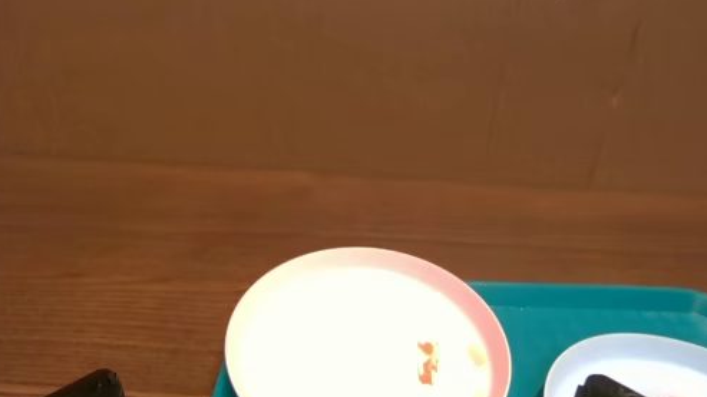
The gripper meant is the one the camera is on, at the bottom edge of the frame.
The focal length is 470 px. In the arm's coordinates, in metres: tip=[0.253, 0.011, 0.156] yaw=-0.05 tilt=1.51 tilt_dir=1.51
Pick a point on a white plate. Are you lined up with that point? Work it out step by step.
White plate: pixel (367, 351)
Where the gripper would land if lowered vertically: below the image
Offset right in the image ≈ 0.024 m
Offset up in the image ≈ 0.176 m
Image right, in the arm's axes = (cos(yaw), sin(yaw)) = (cos(-0.05), sin(-0.05)) = (0.999, -0.050)
Image up, in the arm's axes = (-sin(yaw), cos(yaw)) = (0.050, 0.999)
Move = offset right · image right + offset up · image up = 0.024 · (0.999, -0.050) + 0.176 · (0.050, 0.999) = (0.033, 0.175) m
New position = tip + move = (0.253, 0.011) + (0.033, 0.175) = (0.286, 0.186) m
Length of the move = √(0.033² + 0.175²) = 0.178 m
Lined up (within 0.02 m)? 0.178 ≥ 0.02, so no
